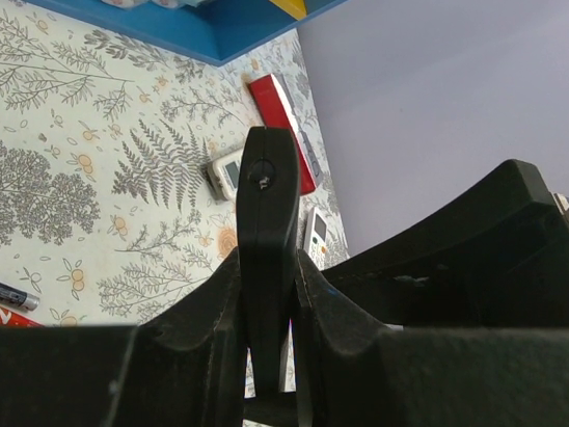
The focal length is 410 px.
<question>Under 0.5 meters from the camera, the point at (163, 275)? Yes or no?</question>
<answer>yes</answer>
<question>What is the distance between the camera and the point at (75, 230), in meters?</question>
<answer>0.313 meters</answer>
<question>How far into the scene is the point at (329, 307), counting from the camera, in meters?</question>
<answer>0.090 meters</answer>
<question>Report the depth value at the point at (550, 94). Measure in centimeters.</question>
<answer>67.6 centimeters</answer>
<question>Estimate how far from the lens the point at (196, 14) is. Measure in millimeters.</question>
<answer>507 millimeters</answer>
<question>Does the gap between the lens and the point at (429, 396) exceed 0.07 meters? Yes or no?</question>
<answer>no</answer>
